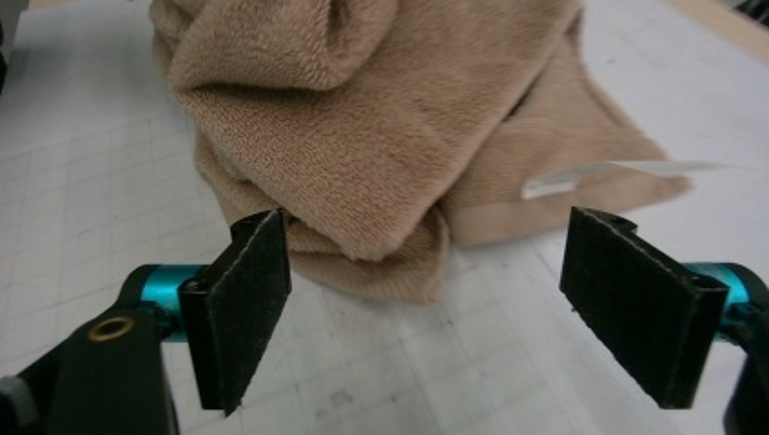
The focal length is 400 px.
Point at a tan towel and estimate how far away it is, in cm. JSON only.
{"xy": [349, 154], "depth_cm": 17.2}
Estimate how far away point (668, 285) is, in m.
0.071
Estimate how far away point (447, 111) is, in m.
0.182
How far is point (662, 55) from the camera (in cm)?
27.2
